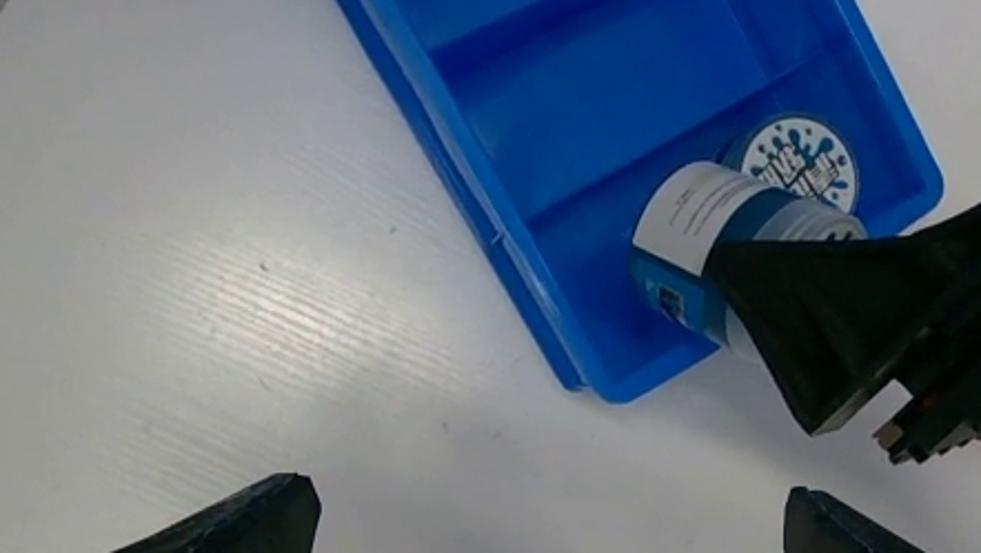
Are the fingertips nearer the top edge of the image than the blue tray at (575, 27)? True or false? False.
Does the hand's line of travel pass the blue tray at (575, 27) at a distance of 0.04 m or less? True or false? False.
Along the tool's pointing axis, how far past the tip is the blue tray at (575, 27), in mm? 353 mm.
